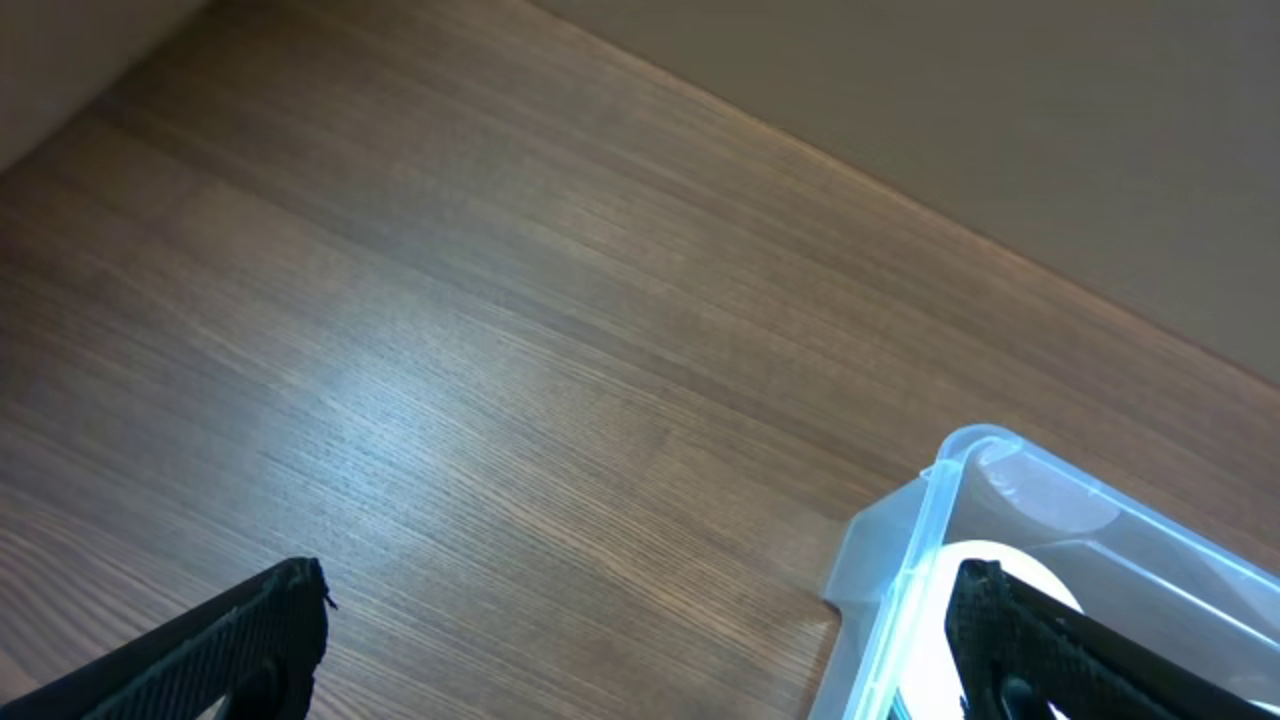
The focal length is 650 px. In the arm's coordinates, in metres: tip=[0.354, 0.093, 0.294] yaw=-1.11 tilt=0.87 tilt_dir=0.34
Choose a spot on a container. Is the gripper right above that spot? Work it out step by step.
Container: pixel (1171, 591)
Going straight down, the gripper lands at: (559, 625)
Offset right in the image ≈ 0.313 m
Offset up in the image ≈ 0.019 m
Image right, in the arm's axes = (cos(yaw), sin(yaw)) = (cos(-1.11), sin(-1.11)) = (0.445, -0.896)
Image up, in the arm's axes = (-sin(yaw), cos(yaw)) = (0.896, 0.445)
Move = offset right × image right + offset up × image up = 0.313 × (0.445, -0.896) + 0.019 × (0.896, 0.445) = (0.156, -0.272) m
Target = tip + move = (0.354, 0.093) + (0.156, -0.272) = (0.510, -0.179) m
Distance to move = √(0.156² + (-0.272)²) = 0.314 m
Lined up (within 0.02 m)? 0.314 ≥ 0.02, so no
